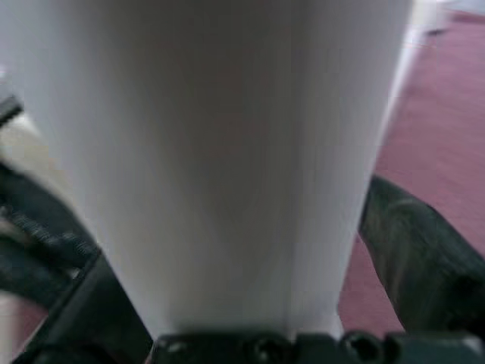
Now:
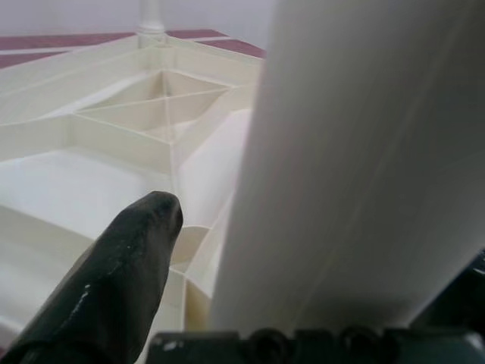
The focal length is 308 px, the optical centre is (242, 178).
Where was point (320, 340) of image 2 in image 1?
on the gripper
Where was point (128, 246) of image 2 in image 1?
on the gripper
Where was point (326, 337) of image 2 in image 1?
on the gripper
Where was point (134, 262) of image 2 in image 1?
on the gripper
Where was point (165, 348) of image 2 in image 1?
on the gripper
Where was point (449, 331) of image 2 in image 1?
on the gripper
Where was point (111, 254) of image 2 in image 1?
on the gripper
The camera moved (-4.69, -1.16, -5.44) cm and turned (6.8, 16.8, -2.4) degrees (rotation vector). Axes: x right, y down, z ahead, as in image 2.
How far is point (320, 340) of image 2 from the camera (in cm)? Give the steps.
In image 1: it moves with the camera, so can't triangulate
Estimated depth ≈ 5.4 cm
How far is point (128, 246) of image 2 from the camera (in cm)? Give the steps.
In image 1: it moves with the camera, so can't triangulate
Estimated depth ≈ 6.5 cm
